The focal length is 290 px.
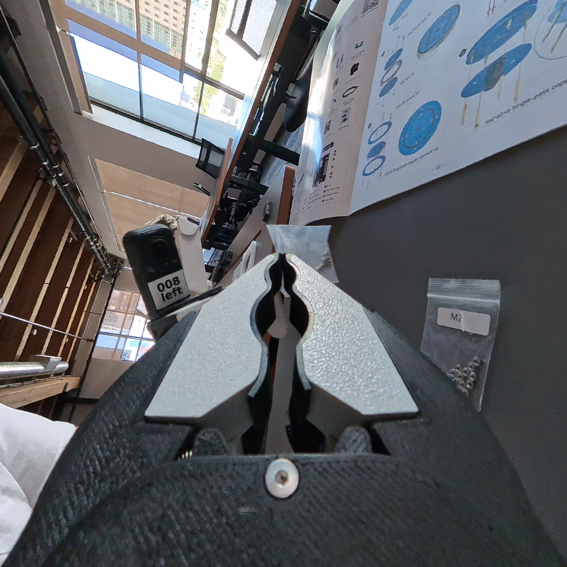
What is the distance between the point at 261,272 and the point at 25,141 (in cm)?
542.1

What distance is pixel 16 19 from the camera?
3.050m

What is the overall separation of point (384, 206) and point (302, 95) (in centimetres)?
186.1

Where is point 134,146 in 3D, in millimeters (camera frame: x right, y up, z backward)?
(-2395, 2228, -4641)

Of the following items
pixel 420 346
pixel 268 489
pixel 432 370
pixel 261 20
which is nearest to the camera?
pixel 268 489

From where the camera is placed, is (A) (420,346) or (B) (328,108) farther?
(B) (328,108)

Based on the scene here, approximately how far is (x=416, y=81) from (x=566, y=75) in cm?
12.5

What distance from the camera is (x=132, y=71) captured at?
381.2 centimetres

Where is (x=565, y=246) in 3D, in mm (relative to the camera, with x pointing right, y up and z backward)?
(117, 15, -116)

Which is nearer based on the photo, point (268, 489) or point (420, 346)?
point (268, 489)

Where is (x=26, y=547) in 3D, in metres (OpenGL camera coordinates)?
(-0.041, -0.042, -0.047)

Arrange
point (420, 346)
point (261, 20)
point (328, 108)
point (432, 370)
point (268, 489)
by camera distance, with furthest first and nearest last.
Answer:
point (261, 20) → point (328, 108) → point (420, 346) → point (432, 370) → point (268, 489)

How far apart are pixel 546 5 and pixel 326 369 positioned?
0.727 ft

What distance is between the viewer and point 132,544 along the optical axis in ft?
0.144

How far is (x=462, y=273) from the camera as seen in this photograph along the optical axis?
0.157 m

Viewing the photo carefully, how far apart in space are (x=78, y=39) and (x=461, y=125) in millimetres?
5082

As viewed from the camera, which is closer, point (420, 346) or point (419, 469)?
point (419, 469)

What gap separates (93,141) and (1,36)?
169.7 centimetres

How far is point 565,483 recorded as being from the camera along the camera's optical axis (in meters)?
0.102

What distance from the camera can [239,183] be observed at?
259.8cm

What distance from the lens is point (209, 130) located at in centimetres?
465.7

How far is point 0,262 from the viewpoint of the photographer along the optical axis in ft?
13.180

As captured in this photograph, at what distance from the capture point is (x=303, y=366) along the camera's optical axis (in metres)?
0.074
